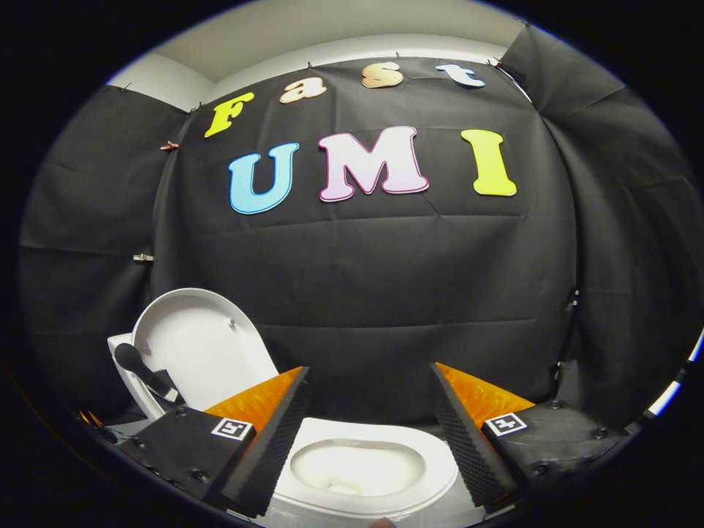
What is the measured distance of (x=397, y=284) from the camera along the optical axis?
0.70 meters

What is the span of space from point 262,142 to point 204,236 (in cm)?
51.3

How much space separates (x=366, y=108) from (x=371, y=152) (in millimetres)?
264

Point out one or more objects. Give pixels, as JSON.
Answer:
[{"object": "white seat", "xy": [433, 447]}, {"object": "white tank", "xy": [127, 374]}, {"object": "pale strip", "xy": [665, 398]}, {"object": "bowl", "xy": [356, 466]}, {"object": "white toilet lid", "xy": [202, 345]}]

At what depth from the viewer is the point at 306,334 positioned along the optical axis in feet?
2.50

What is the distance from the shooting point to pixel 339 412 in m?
0.74

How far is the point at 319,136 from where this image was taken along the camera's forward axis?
762 mm

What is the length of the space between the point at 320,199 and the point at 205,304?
515 millimetres

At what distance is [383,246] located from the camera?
0.71m

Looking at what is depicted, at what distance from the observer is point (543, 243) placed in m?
0.60

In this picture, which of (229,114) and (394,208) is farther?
(229,114)

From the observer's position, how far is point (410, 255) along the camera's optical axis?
69.4cm

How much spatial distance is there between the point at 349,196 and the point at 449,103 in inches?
24.68

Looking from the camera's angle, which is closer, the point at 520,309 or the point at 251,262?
the point at 520,309

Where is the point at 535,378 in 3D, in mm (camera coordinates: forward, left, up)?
(587, -695, -506)

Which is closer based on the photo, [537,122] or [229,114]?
[537,122]

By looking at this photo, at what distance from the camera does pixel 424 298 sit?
0.69m

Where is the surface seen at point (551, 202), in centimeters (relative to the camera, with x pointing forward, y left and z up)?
(58.8, -70.5, 26.4)
